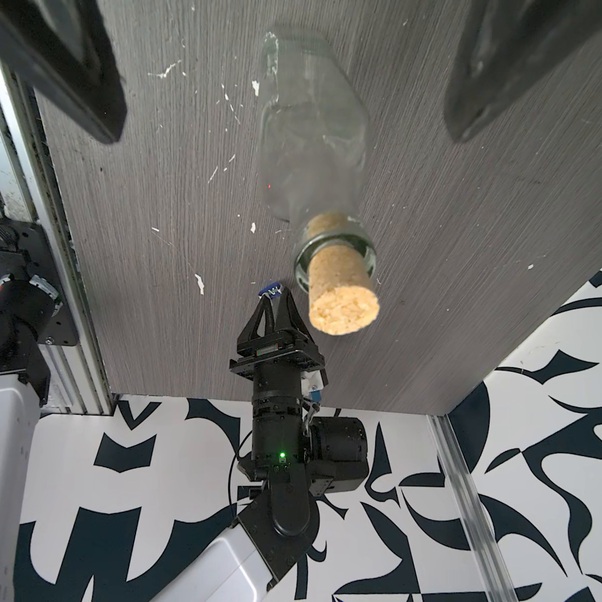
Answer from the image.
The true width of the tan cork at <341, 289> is two centimetres.
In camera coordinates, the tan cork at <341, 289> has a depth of ten centimetres.
